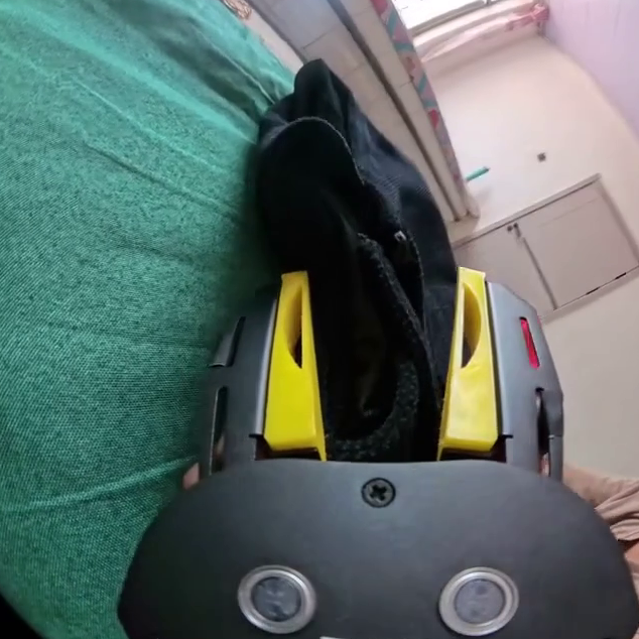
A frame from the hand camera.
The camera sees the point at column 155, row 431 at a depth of 10 cm.
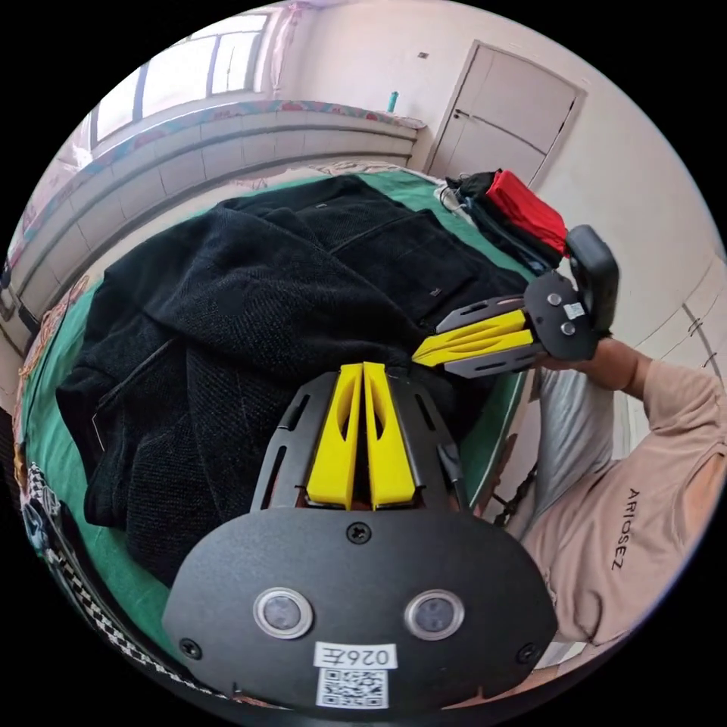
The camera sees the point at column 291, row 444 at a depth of 8 cm.
